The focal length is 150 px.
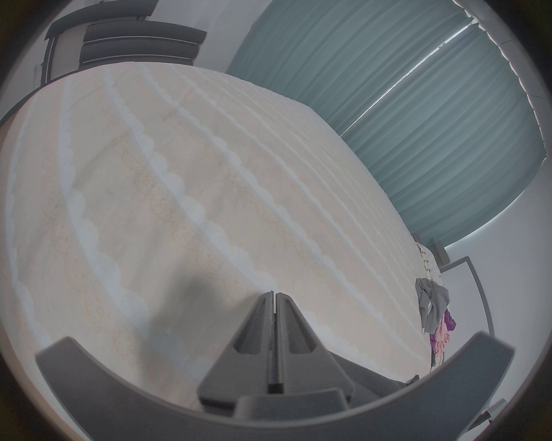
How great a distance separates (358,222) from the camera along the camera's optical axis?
0.300 m

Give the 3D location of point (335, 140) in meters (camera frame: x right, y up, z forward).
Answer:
(0.311, 0.421, 0.688)

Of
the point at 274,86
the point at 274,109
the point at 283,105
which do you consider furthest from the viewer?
the point at 274,86

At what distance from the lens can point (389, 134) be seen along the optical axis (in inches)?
37.95

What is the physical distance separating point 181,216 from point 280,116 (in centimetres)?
39.3

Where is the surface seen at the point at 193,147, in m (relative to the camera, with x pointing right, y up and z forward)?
(-0.089, 0.080, 0.140)

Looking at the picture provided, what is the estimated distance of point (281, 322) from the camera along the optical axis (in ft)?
0.214

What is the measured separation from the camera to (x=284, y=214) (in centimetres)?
17.4

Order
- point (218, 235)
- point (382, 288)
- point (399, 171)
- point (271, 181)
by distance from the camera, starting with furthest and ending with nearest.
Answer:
point (399, 171) > point (382, 288) > point (271, 181) > point (218, 235)

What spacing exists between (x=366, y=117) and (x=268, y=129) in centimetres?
130.3

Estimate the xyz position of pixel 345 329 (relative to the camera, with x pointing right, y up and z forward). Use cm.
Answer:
(8.3, -12.8, 14.1)

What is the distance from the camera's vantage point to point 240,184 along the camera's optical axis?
155 mm

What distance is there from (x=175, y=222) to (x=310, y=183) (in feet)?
0.706

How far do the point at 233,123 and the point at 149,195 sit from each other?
0.182 metres

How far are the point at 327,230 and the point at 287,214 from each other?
75 mm

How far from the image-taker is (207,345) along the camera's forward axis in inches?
2.83

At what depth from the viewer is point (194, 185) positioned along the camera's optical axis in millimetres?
122

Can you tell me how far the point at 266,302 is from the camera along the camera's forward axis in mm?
82

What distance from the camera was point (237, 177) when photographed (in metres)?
0.158

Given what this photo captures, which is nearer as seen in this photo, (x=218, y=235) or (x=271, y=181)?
(x=218, y=235)

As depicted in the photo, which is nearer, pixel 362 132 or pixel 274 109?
pixel 274 109

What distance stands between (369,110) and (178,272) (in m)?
1.592

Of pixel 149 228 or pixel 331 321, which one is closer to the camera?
pixel 149 228
